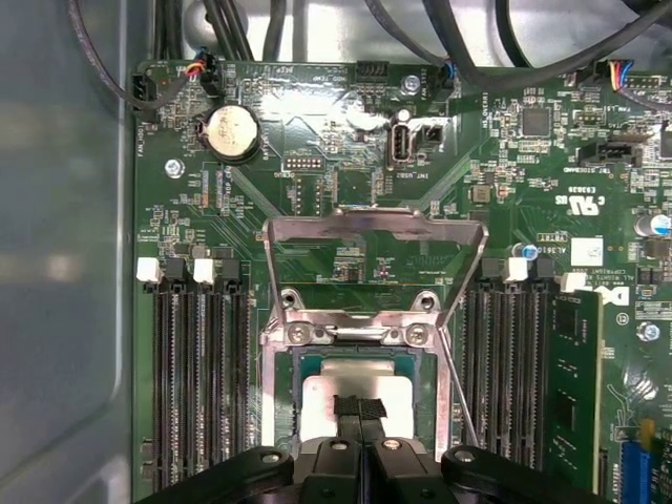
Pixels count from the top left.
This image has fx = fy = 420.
depth at point x=323, y=368 = 161 mm
sensor-to-point x=656, y=151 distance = 171 mm
lens-to-cpu @ x=319, y=395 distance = 158 mm
distance between point x=463, y=124 and the open socket @ x=281, y=405 = 136 mm
